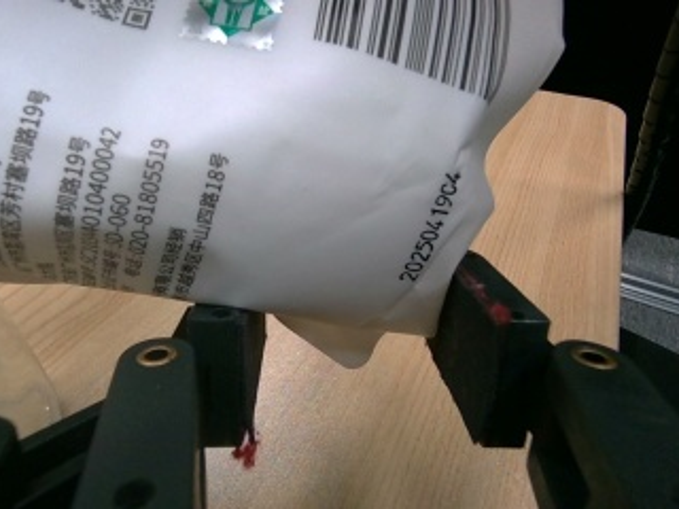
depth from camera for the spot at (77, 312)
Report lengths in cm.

The depth is 18.3 cm.

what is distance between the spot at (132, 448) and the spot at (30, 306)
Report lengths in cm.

Roughly 17.4 cm.

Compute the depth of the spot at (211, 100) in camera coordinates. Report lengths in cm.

Its depth is about 6.3 cm.

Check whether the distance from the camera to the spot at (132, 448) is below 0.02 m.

no

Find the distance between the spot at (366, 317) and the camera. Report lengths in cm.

Maybe 8.2 cm.

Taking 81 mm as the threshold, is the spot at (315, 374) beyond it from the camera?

yes

